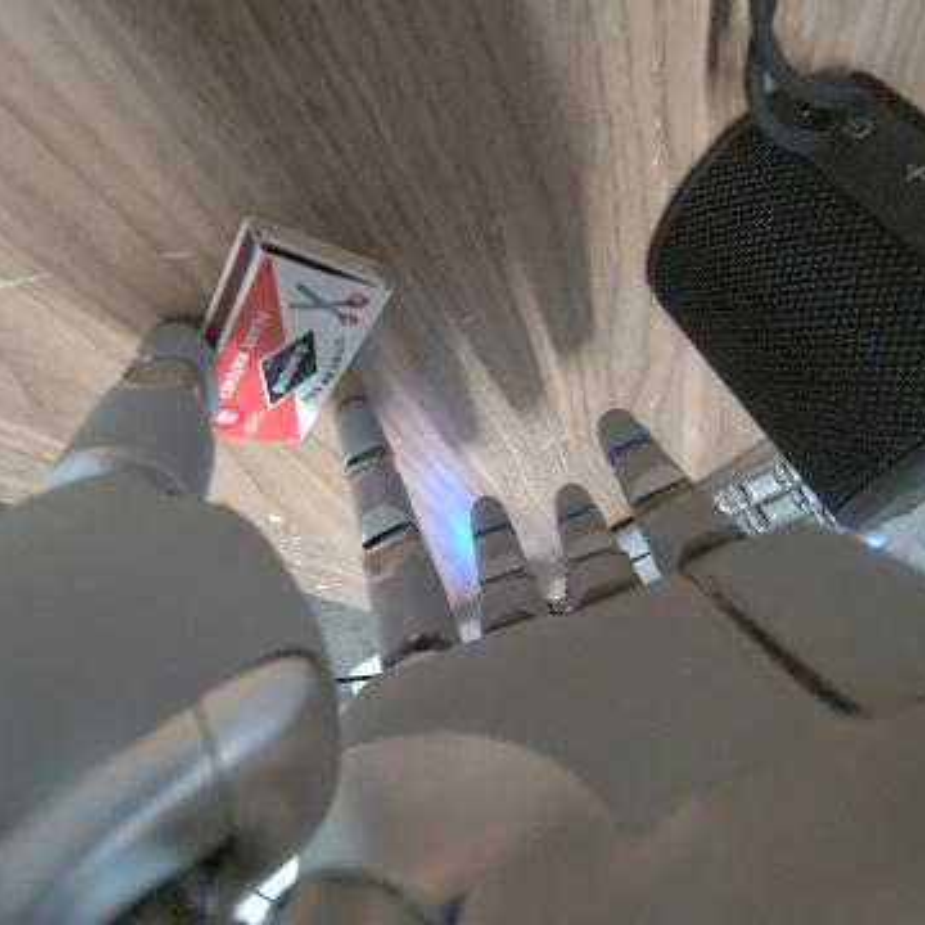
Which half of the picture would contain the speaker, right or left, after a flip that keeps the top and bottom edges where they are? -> left
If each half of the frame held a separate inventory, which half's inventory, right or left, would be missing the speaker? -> left
